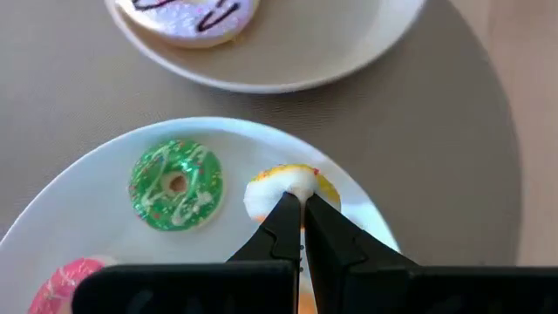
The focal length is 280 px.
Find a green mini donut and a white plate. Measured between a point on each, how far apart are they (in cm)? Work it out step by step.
Green mini donut: at (175, 188), depth ≈ 14.3 cm
White plate: at (78, 221), depth ≈ 14.7 cm
Difference in the image plane ≈ 5.6 cm
Depth difference = 14.7 − 14.3 = 0.4 cm
Total distance = √(difference in the image plane² + depth difference²) = √(5.6² + 0.4²) = 5.6 cm
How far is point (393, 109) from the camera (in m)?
0.176
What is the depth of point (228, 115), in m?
0.175
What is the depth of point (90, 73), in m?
0.182
